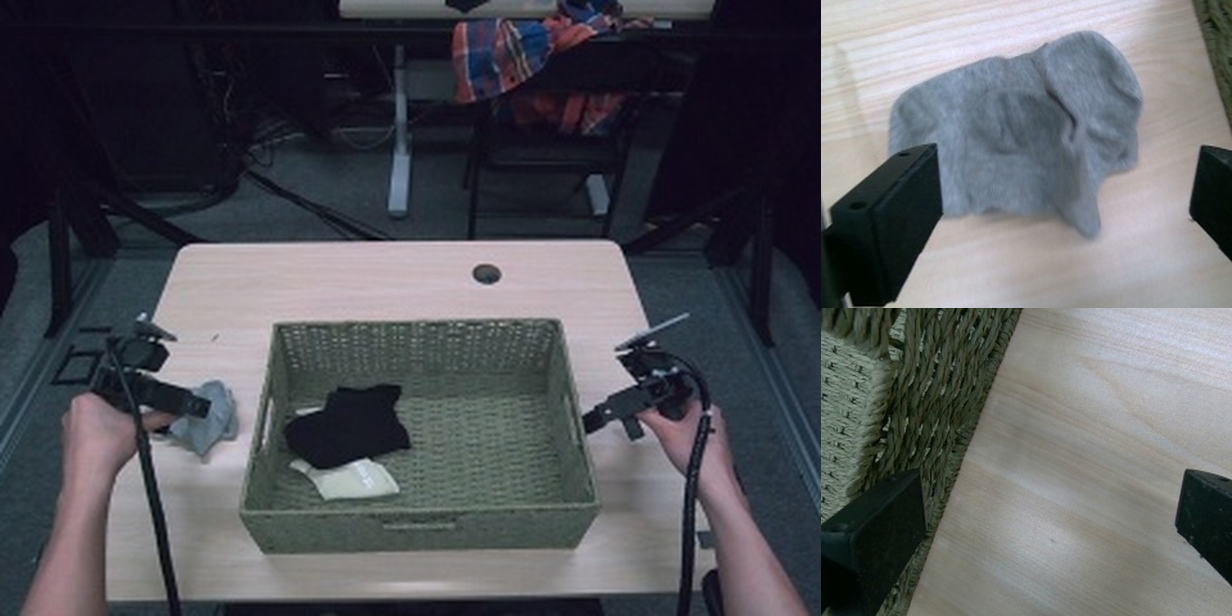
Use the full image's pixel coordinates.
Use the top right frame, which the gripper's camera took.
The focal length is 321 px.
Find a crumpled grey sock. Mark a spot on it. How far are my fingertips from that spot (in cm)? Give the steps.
Where the fingertips would meet: at (1073, 168), depth ≈ 11.2 cm
Crumpled grey sock: at (1027, 124), depth ≈ 18.1 cm
Ahead = object depth - fingertip depth = 18.1 - 11.2 = 6.9 cm
Right of the fingertips ≈ -1.9 cm
Down from the fingertips ≈ -2.3 cm
Distance = sqrt(ahead^2 + right^2 + down^2) = sqrt(6.9^2 + (-1.9)^2 + (-2.3)^2) = 7.5 cm
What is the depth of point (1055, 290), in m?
0.184
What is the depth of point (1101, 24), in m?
0.191
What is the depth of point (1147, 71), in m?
0.191
